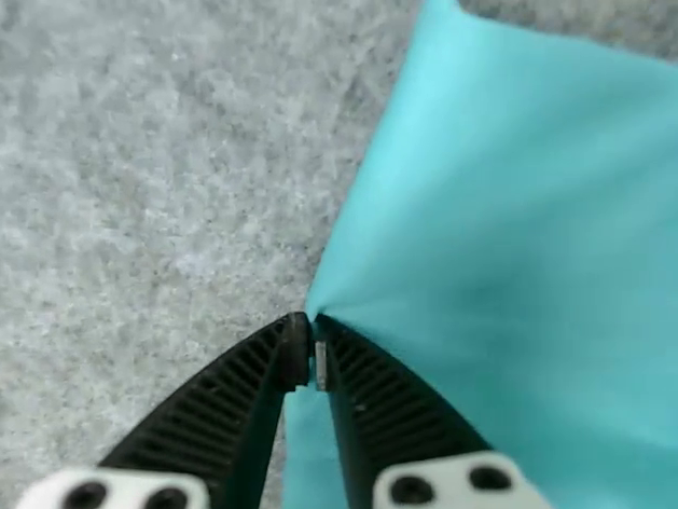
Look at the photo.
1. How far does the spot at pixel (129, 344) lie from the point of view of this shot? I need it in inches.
6.3 in
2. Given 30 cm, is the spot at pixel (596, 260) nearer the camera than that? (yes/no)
yes
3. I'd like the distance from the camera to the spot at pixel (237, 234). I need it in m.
0.152 m
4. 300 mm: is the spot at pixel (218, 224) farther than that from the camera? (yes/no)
no
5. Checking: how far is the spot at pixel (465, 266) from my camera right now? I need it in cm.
14.2 cm
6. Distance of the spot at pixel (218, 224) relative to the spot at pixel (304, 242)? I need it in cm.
2.7 cm
